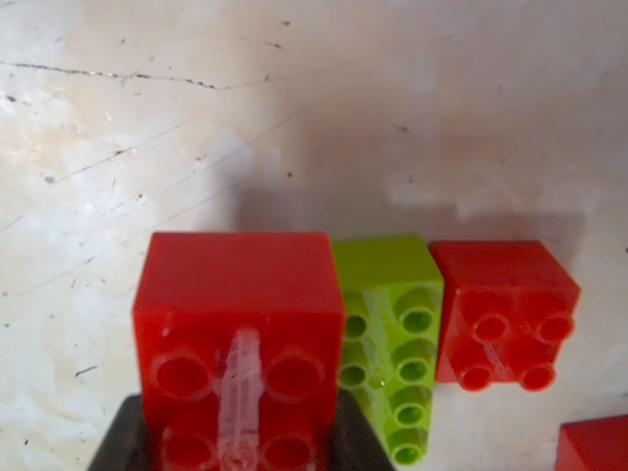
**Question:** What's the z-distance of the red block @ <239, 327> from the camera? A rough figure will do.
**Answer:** roughly 8cm

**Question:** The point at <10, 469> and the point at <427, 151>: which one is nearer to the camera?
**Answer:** the point at <427, 151>

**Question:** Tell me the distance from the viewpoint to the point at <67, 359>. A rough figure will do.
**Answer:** roughly 15cm

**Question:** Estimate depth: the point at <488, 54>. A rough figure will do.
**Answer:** roughly 12cm

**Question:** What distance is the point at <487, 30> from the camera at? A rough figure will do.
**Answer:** roughly 12cm

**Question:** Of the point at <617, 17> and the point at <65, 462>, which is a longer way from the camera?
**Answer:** the point at <65, 462>

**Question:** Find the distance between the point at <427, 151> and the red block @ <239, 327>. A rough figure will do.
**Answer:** roughly 8cm

